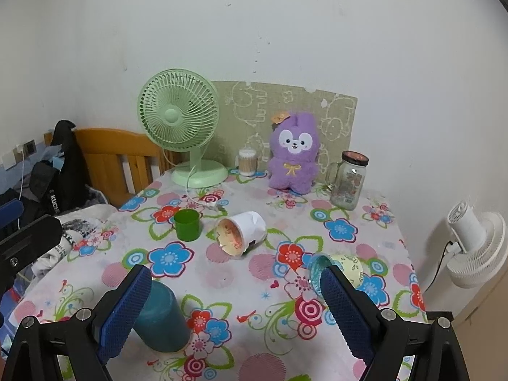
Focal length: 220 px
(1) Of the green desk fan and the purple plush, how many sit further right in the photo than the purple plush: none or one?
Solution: None
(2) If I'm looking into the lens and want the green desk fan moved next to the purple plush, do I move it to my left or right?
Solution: Left
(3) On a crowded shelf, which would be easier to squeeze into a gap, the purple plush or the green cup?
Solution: The green cup
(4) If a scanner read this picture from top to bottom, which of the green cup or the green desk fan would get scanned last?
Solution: The green cup
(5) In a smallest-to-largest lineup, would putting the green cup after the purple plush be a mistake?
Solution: Yes
